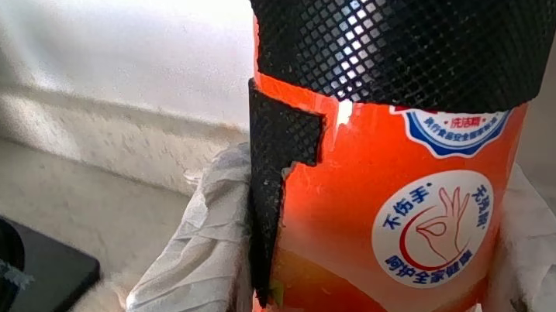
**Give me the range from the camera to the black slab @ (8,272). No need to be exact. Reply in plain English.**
Along the camera's viewing axis, the black slab @ (8,272) is 0.26 metres out.

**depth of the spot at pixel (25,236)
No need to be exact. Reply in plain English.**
In camera coordinates, the spot at pixel (25,236) has a depth of 0.28 metres.

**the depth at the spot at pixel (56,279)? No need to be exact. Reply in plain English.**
The camera's distance to the spot at pixel (56,279) comes out to 0.25 metres.

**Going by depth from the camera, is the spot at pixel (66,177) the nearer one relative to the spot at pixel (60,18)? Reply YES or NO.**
NO.

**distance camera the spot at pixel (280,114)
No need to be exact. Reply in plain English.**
The range from the camera to the spot at pixel (280,114) is 0.09 metres.

